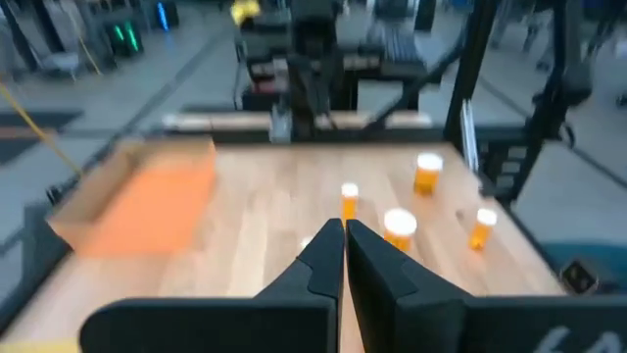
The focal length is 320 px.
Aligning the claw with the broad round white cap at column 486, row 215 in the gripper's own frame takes 24.1 cm right and 15.3 cm down.
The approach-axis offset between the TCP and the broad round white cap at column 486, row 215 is 32.6 cm.
